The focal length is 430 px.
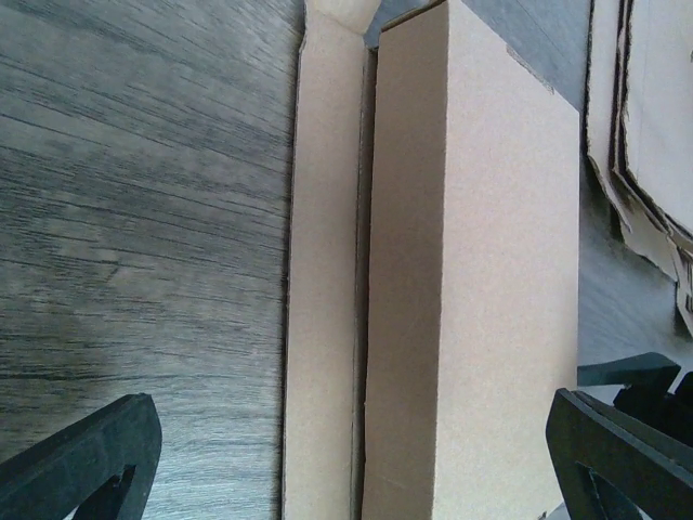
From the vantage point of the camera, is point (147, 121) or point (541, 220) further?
point (541, 220)

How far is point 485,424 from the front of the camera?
0.15 m

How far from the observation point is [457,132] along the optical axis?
0.14 metres

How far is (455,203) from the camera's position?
14.0 cm

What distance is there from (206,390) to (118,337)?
0.096ft

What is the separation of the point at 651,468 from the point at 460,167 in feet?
0.33

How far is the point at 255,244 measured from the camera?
133mm

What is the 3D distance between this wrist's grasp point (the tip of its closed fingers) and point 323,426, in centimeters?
6.1

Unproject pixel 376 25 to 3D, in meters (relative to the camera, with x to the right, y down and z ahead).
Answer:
(0.010, -0.097, 0.171)

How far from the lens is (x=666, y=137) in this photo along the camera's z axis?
17.66 inches

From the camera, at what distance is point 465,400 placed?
0.471 feet

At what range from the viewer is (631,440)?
0.223 feet

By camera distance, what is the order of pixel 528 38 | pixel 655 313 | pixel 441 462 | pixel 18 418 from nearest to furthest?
pixel 18 418 < pixel 441 462 < pixel 528 38 < pixel 655 313

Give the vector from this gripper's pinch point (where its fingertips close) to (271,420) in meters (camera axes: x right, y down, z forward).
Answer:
(-0.026, 0.016, 0.041)

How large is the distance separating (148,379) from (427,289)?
86 millimetres

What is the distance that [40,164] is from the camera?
0.10 metres

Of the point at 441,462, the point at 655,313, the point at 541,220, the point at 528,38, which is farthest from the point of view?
the point at 655,313

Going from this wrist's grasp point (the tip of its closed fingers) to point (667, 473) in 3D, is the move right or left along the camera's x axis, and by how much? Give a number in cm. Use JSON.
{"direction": "right", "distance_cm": 4.5}

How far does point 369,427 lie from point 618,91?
352 mm

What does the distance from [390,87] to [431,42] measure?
20 mm

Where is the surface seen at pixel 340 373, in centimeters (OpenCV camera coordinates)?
(-0.4, 4.0, 15.6)

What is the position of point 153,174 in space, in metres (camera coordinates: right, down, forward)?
(-0.053, -0.024, 0.113)

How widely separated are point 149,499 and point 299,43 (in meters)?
0.15

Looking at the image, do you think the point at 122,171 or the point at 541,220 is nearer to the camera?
the point at 122,171

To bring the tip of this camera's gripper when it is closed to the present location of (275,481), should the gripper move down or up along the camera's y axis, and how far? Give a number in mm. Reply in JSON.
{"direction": "down", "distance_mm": 36}

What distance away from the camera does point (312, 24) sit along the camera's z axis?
14.9 cm

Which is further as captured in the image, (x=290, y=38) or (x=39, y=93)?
(x=290, y=38)
